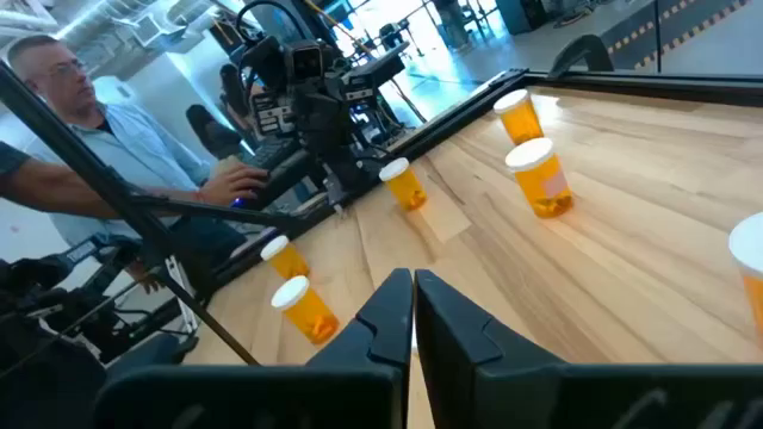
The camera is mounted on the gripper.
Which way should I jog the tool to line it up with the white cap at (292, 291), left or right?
Left
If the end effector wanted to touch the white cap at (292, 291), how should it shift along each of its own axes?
101 mm to the left, 160 mm down and 258 mm forward
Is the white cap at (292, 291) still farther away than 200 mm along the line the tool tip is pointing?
Yep
